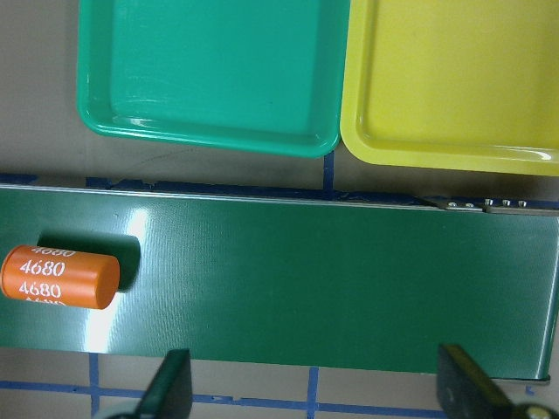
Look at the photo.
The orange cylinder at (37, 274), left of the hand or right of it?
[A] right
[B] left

B

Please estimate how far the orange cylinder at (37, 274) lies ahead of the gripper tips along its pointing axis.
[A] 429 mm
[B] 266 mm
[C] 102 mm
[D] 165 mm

D

